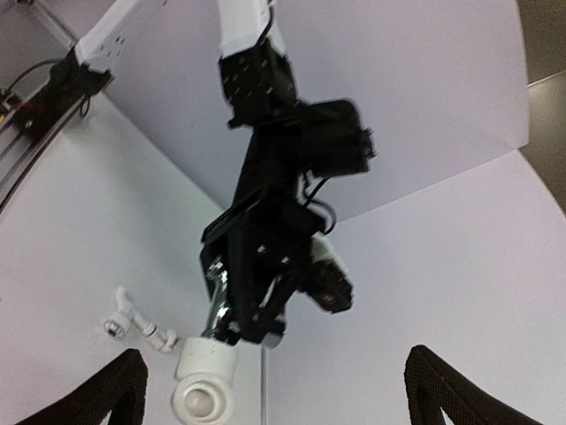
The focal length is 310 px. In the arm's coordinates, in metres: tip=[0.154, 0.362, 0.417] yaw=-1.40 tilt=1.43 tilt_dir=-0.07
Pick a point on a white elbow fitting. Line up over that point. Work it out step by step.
White elbow fitting: at (203, 396)
Where the gripper would land: left of the picture
Gap right in the picture: about 0.046 m
Gap up in the picture: about 0.006 m
Picture right, in the arm's axes = (cos(yaw), sin(yaw)) = (cos(-1.40), sin(-1.40)) = (0.170, -0.985)
Picture up, in the arm's axes = (-sin(yaw), cos(yaw)) = (0.985, 0.170)
Move = gap right * picture right + gap up * picture up = 0.046 * (0.170, -0.985) + 0.006 * (0.985, 0.170) = (0.014, -0.044) m
New position = tip + move = (0.154, 0.362) + (0.014, -0.044) = (0.168, 0.318) m
Length of the move = sqrt(0.014^2 + (-0.044)^2) = 0.046 m
Lined up to begin with (within 0.02 m)? 0.046 >= 0.02, so no
